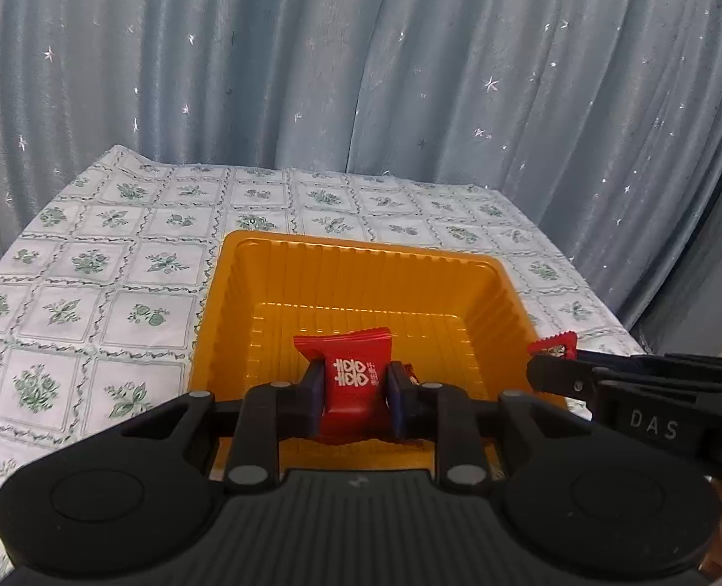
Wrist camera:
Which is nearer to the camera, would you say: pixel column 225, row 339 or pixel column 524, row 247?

pixel column 225, row 339

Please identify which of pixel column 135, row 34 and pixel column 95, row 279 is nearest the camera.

pixel column 95, row 279

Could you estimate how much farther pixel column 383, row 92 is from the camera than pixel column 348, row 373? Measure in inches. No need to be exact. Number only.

17

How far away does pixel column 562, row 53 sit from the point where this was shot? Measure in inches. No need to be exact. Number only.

24

